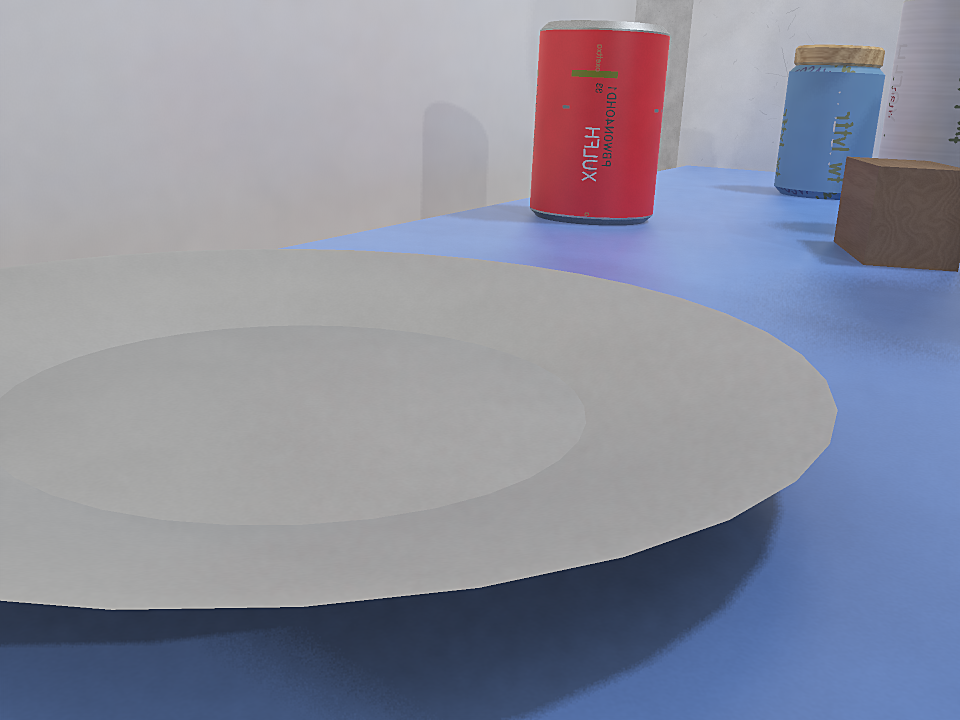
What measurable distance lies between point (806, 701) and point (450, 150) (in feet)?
2.063

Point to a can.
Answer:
(598, 121)

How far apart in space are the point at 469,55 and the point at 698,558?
2.043ft

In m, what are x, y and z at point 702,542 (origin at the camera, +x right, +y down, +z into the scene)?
(0.037, 0.030, 0.151)

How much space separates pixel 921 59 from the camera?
0.501m

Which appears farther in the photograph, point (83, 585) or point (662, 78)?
point (662, 78)

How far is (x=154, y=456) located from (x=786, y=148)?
676 millimetres

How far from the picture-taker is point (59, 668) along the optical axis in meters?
0.112

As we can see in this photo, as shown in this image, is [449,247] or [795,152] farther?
[795,152]

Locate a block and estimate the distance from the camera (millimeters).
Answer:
(900, 213), 419 millimeters

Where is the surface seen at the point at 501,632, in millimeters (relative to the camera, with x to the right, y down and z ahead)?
(3, 37, 123)

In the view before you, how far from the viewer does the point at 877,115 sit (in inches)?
28.31

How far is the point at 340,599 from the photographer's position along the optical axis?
0.096 metres

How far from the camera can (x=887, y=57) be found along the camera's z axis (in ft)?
3.056

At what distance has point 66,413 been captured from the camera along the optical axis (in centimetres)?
18.4

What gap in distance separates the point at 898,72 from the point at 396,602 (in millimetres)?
500

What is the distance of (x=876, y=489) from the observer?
175 mm

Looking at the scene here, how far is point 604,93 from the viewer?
49.7 centimetres

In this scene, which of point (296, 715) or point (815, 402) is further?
point (815, 402)
